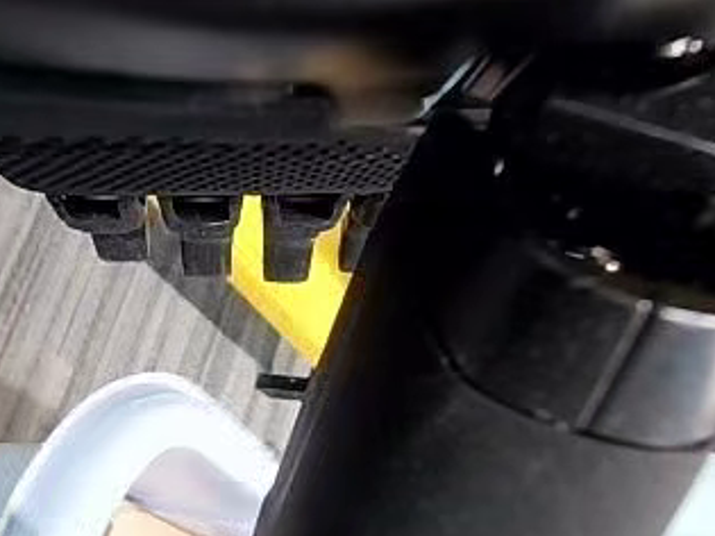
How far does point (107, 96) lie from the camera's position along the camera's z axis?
0.064m

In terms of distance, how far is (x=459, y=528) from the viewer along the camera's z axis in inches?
3.03

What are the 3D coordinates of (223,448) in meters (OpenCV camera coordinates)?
(-0.055, 0.074, 0.273)

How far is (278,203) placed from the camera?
0.433 ft

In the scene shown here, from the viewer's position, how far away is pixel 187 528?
34.2cm

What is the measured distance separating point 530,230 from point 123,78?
40mm

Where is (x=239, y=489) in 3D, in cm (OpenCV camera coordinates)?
(-5.3, 9.9, 29.8)

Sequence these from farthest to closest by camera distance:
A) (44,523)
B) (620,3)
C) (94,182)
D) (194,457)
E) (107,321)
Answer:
(107,321)
(194,457)
(44,523)
(94,182)
(620,3)

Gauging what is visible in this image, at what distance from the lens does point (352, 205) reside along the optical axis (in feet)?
0.445

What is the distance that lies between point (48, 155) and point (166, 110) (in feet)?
0.092

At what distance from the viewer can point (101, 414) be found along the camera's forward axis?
0.770 ft

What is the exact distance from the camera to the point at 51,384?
71.8 cm

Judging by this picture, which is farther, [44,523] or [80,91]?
[44,523]

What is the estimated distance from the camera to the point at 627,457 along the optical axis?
7.2 cm

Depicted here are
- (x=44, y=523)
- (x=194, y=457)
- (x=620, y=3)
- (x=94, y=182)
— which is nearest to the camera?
(x=620, y=3)

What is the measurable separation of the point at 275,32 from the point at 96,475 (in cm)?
20.1

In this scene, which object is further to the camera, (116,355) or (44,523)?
(116,355)

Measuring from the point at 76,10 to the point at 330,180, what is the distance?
0.171 ft

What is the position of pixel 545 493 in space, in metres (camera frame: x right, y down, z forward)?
(0.019, 0.024, 0.074)

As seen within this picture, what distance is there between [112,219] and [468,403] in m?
0.080

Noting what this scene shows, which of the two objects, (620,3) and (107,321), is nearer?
(620,3)

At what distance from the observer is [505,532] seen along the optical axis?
76 mm

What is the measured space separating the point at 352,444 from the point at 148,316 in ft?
2.687
